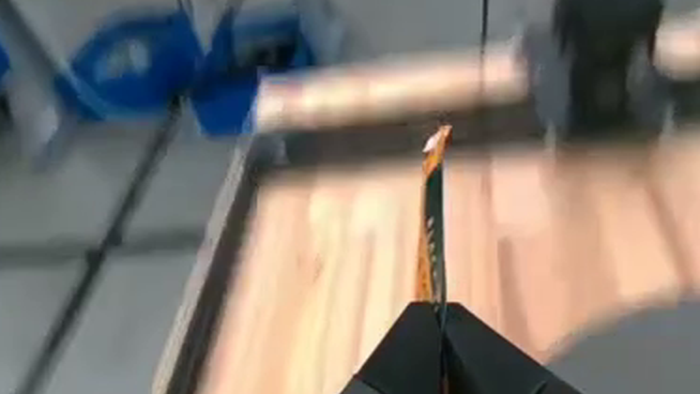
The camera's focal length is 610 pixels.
Which one's further back, the point at (147, 164) or the point at (342, 381)? Reply in plain English.
I think the point at (147, 164).
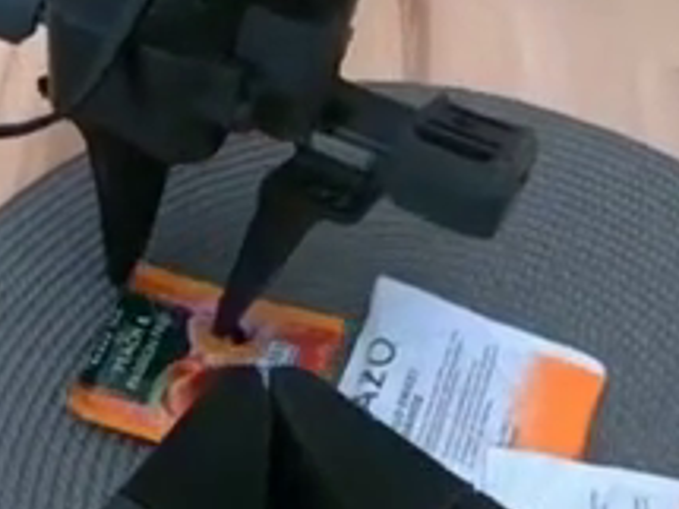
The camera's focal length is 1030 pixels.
Which one's further back, the point at (20, 441) or the point at (446, 20)? Reply in plain English.
I think the point at (446, 20).
